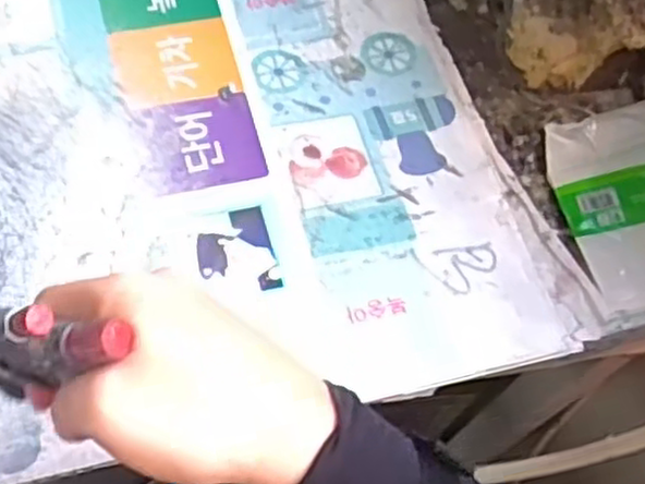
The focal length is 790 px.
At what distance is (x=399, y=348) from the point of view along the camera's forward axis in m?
0.474

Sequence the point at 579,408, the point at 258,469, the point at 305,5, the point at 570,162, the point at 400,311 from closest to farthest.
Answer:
the point at 258,469, the point at 400,311, the point at 570,162, the point at 305,5, the point at 579,408

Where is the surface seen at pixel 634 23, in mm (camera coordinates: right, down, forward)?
(188, -132, 486)

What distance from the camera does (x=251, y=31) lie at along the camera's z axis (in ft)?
1.893

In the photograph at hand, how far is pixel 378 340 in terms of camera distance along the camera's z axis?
0.475 meters

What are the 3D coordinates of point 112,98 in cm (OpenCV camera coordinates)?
(-14.5, -9.9, 53.3)

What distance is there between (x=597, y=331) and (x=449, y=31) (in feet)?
0.809

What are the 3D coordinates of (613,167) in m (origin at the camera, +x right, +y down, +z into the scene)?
(0.189, -0.049, 0.528)

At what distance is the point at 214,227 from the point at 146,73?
133 millimetres

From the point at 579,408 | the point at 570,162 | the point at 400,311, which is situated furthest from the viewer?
the point at 579,408

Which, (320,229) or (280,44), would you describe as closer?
(320,229)

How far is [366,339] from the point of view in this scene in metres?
0.474

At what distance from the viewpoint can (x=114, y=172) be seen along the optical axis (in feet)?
1.659

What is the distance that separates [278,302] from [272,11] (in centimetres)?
24.0

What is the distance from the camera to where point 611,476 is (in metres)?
0.801

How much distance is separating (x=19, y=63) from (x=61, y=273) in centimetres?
17.3

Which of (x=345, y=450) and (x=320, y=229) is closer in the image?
(x=345, y=450)

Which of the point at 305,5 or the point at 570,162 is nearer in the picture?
the point at 570,162

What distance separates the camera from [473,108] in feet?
1.844

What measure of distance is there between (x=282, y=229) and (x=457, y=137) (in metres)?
0.142

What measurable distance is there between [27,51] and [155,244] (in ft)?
0.603

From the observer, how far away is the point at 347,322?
1.571 feet

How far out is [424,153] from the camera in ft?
1.776
